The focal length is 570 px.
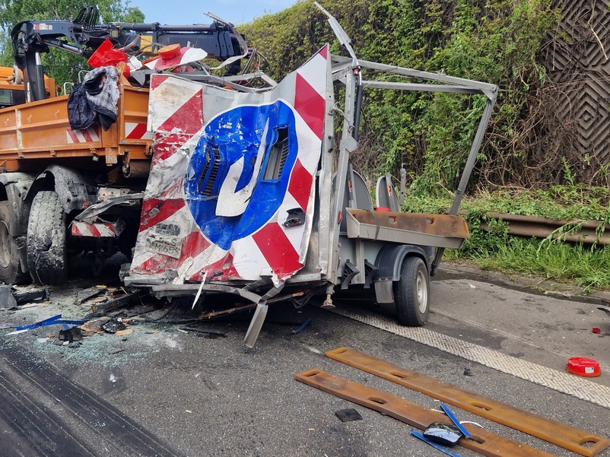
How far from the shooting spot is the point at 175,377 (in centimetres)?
377

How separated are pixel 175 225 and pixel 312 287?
59.2 inches

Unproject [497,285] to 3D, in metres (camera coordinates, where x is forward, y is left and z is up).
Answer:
(6.62, -2.19, -0.64)

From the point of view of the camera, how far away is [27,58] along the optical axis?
25.3 feet

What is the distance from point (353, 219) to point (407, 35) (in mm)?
6269

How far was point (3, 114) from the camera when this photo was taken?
23.3 ft

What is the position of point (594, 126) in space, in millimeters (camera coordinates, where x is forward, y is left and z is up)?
(7562, -3811, 1352)

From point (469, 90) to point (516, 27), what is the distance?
3171mm

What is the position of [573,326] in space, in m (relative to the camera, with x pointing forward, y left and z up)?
(5.08, -2.33, -0.84)

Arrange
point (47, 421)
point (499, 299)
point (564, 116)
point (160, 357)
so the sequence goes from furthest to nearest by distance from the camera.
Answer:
point (564, 116) → point (499, 299) → point (160, 357) → point (47, 421)

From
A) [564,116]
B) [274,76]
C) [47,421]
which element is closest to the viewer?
[47,421]

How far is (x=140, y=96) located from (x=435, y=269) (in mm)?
3407

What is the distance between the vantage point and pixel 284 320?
506 cm

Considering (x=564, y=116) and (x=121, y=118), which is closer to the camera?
(x=121, y=118)

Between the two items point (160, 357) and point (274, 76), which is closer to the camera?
point (160, 357)

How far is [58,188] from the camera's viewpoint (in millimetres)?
5854

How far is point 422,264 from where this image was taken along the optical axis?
16.6 ft

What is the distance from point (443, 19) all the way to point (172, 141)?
19.5 feet

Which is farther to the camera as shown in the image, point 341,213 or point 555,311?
point 555,311

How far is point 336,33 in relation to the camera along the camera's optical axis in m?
4.38

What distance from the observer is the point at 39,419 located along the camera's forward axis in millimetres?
3163

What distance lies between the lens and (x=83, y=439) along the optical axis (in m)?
2.94

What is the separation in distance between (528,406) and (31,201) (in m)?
5.56
